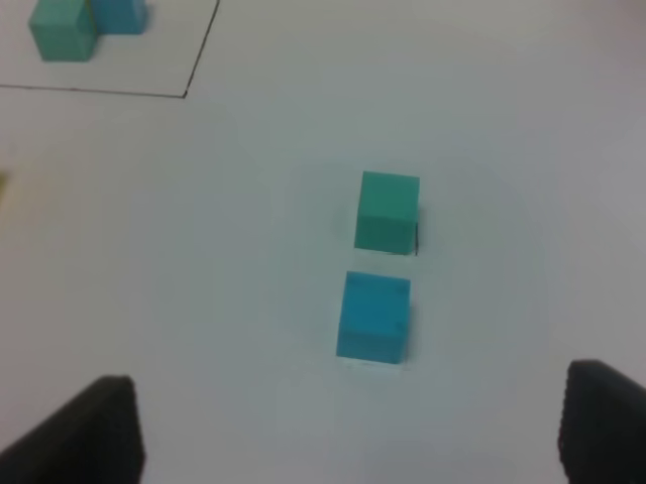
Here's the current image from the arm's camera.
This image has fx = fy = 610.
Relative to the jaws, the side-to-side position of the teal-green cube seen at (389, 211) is 4 cm right.
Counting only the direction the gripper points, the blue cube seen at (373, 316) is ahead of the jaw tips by 22 cm.
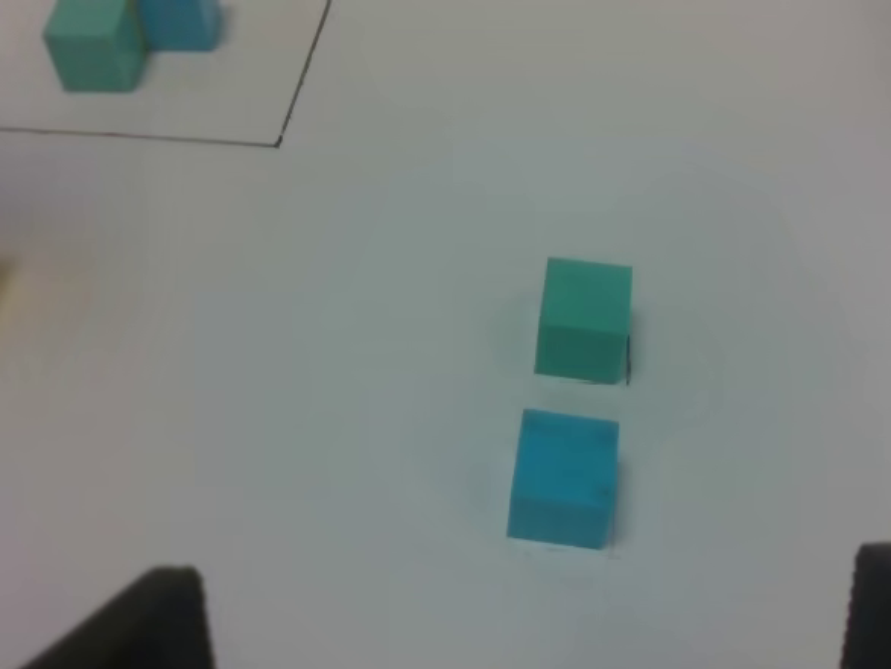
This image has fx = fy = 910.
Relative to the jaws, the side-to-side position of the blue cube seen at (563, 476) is 3 cm right.
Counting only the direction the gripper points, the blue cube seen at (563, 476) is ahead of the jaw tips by 22 cm.
